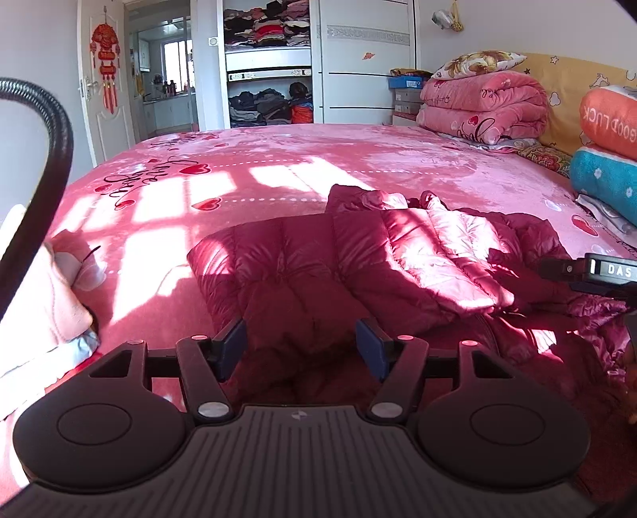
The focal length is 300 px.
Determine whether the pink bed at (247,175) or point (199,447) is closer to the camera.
Point (199,447).

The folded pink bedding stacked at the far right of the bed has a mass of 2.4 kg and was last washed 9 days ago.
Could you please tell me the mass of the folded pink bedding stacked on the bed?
The folded pink bedding has a mass of 2.4 kg.

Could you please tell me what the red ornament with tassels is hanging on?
It is hanging on a white door.

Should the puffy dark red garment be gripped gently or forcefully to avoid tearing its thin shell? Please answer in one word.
Gently

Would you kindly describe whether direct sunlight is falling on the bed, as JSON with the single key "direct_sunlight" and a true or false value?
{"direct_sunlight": true}

